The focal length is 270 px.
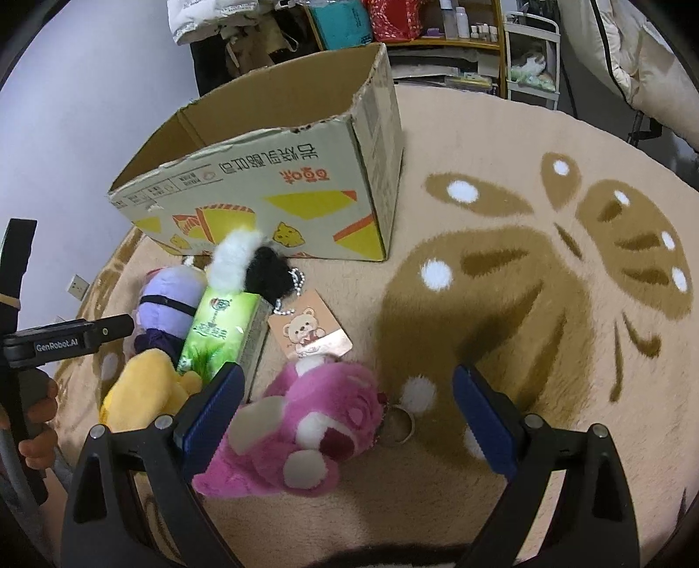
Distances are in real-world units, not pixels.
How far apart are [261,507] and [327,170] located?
20.2 centimetres

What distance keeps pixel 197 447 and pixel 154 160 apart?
11.42 inches

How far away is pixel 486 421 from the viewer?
0.240ft

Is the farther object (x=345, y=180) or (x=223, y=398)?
(x=345, y=180)

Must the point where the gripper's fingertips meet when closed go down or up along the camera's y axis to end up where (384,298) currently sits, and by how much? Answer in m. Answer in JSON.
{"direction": "up", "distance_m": 0.031}

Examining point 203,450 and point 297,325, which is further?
point 297,325

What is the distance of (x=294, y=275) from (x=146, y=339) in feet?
0.43

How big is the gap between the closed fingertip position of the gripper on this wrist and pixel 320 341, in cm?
4.3

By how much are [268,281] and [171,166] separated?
0.10m

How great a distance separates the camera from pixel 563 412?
10.8 cm

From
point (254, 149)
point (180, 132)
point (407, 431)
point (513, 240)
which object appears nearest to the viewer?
point (254, 149)

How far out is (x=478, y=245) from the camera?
6.74 inches

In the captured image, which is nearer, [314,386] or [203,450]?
[203,450]

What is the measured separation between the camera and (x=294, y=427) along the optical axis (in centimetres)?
10.7

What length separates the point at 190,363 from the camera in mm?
155

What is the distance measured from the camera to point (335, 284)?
18.7cm

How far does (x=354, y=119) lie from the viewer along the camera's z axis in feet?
0.31

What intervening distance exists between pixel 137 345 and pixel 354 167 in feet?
0.67

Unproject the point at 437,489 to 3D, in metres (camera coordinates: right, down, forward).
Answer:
(0.048, 0.108, 0.111)

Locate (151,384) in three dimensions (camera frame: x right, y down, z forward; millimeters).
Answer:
(-98, 47, 102)

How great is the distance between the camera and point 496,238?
0.17 meters

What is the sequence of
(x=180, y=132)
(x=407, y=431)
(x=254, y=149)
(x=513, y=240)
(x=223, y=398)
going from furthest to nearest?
(x=180, y=132) → (x=513, y=240) → (x=407, y=431) → (x=254, y=149) → (x=223, y=398)

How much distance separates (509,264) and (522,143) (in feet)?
0.57

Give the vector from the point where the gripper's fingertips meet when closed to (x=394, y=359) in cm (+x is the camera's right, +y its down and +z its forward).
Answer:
(2.6, 0.5, 2.4)

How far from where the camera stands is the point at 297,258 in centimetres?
20.6

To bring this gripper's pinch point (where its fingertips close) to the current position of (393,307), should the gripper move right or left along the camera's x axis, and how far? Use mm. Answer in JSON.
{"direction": "right", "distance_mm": 27}

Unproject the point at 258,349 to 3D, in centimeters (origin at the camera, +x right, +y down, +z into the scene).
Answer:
(-6.1, 4.0, 17.2)
